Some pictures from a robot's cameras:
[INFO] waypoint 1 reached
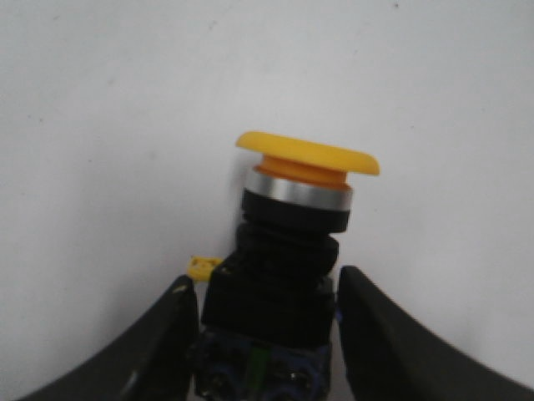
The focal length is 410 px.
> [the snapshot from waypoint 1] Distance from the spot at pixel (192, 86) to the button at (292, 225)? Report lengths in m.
roughly 0.06m
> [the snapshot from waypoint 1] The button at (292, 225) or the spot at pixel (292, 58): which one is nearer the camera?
the button at (292, 225)
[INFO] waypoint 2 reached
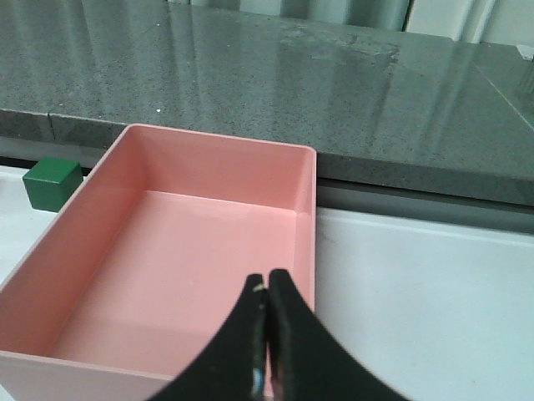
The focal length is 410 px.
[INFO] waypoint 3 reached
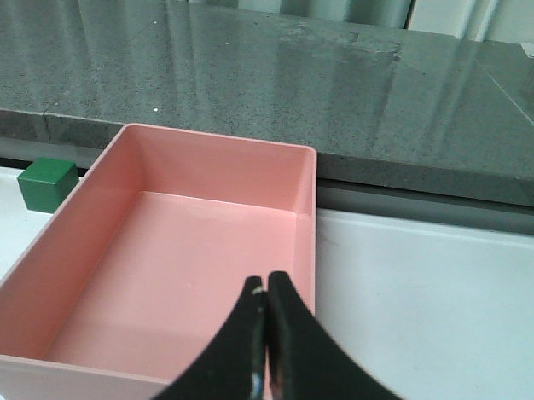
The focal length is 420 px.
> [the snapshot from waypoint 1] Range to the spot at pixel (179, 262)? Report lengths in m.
roughly 0.14m
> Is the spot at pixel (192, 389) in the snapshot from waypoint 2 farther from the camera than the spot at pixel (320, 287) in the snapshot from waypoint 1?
no
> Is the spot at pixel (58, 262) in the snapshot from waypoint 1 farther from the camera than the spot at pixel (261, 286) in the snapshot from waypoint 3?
yes
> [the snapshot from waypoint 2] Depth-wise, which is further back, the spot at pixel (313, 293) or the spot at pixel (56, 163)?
the spot at pixel (56, 163)
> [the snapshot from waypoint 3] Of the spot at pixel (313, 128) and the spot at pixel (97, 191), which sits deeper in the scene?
the spot at pixel (313, 128)
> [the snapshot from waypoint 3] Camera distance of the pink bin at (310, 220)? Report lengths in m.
roughly 0.43m
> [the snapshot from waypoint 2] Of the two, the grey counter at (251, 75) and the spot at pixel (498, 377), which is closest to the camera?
the spot at pixel (498, 377)
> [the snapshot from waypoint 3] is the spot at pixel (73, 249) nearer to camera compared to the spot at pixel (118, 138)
yes
